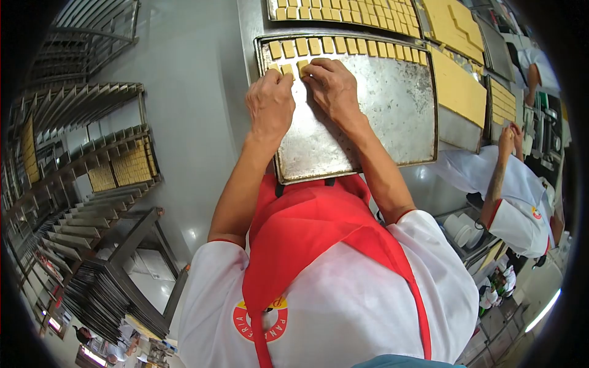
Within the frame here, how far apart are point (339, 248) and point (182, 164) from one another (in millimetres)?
1379

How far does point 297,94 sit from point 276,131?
0.373 feet

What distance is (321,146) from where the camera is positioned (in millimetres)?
400

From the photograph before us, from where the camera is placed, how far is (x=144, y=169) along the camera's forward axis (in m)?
1.02

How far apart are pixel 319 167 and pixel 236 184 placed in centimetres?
18.5

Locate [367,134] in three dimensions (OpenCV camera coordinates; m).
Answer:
(0.146, -0.104, 0.319)

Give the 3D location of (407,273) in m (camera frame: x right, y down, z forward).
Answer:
(0.158, 0.111, 0.195)

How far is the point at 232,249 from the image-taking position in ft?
0.94

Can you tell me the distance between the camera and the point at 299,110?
366mm

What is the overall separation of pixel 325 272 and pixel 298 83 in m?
0.34

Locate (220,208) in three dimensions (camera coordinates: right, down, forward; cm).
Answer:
(-13.0, 3.5, 34.9)

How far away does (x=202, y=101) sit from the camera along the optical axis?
1123mm

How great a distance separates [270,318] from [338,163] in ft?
1.12

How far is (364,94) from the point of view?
36.2cm

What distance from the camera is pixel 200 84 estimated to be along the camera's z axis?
1063mm

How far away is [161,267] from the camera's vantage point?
4.516ft

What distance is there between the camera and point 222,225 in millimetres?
340
